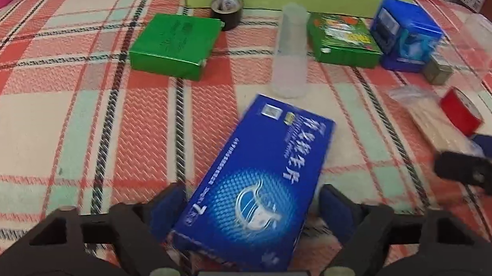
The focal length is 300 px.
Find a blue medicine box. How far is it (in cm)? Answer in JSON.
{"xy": [245, 215], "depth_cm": 12.9}
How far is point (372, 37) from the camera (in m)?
0.266
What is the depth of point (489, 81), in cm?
30.0
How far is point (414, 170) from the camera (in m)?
0.186
